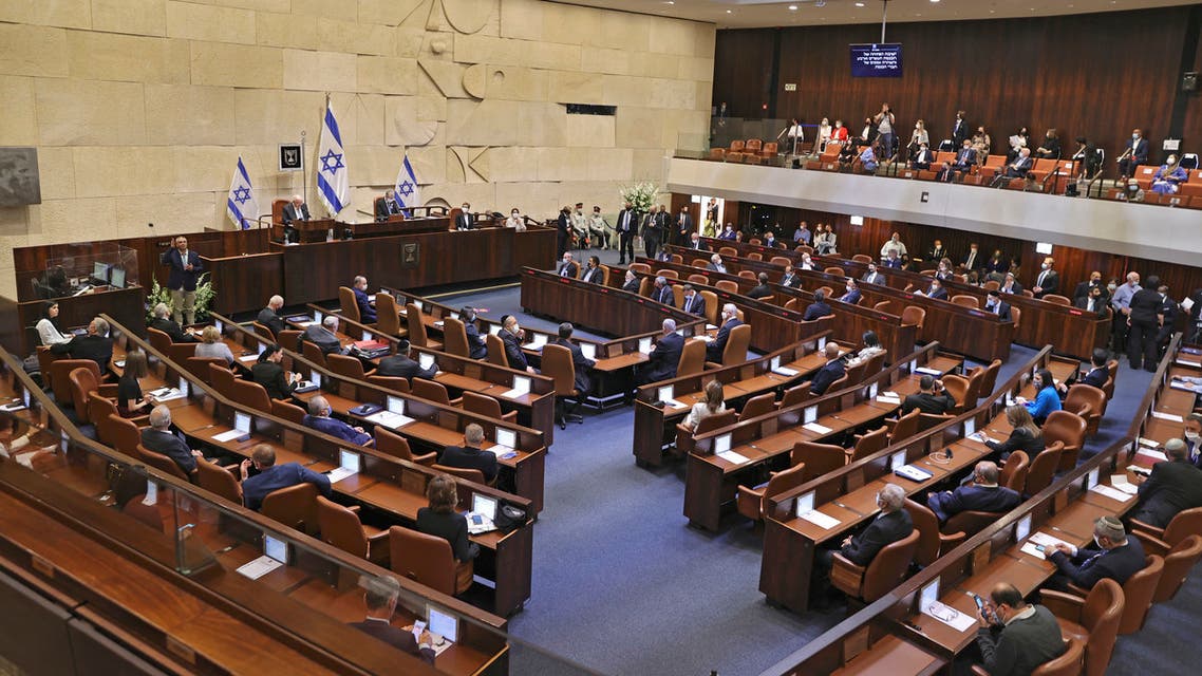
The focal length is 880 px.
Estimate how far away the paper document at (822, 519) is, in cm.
664.8
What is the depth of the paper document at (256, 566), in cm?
311.5
